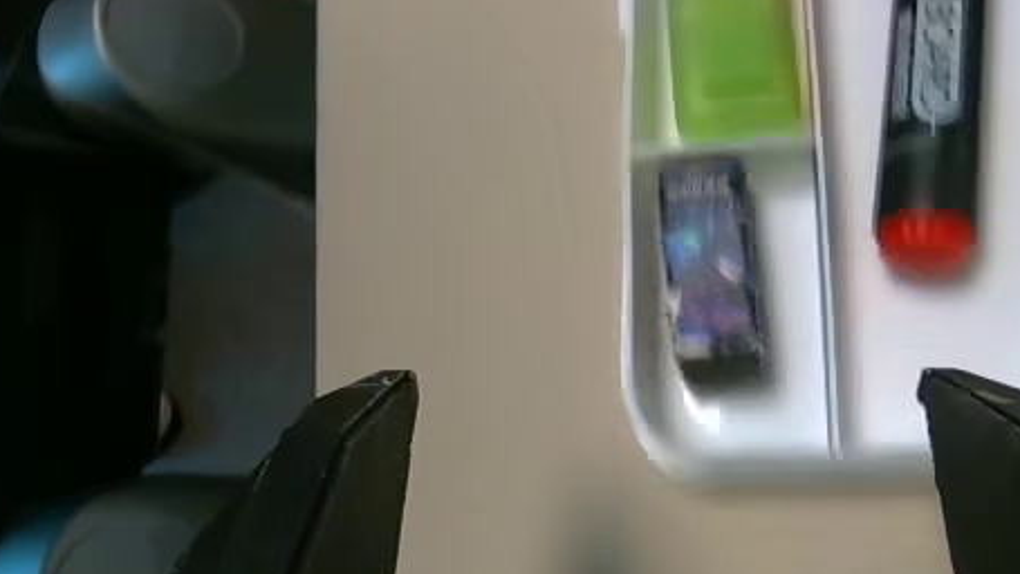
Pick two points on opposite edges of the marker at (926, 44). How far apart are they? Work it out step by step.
True size ≈ 1.5 cm
Opposite edges: (894, 43), (983, 47)
Apparent size = sqrt((983 - 894)^2 + (47 - 43)^2) = 89 px
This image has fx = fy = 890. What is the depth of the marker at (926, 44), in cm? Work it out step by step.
Distance from the camera = focal length * true size / apparent size = 890 * 1.5 / 89 = 15.0 cm
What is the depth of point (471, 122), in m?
0.196
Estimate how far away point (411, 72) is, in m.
0.204
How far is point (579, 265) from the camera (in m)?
0.179
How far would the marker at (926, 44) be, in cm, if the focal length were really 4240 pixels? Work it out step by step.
Distance from the camera = focal length * true size / apparent size = 4240 * 1.5 / 89 = 71.5 cm
